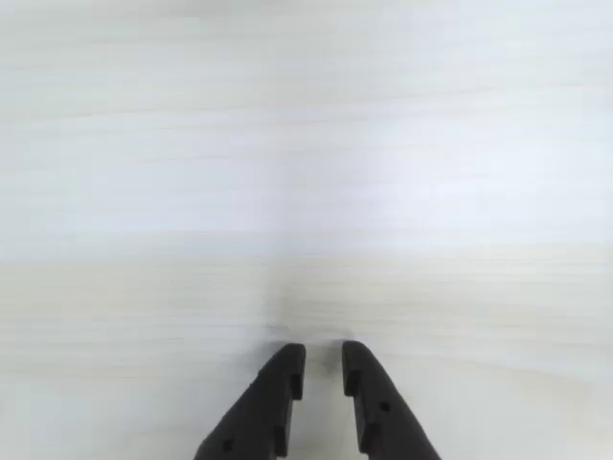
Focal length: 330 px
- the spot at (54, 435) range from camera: 140 mm
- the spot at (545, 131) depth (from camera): 123 mm
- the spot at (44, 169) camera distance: 141 mm
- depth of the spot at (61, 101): 140 mm
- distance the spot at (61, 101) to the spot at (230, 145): 75 mm
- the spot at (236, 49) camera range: 134 mm
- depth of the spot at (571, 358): 122 mm
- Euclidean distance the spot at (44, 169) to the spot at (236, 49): 94 mm
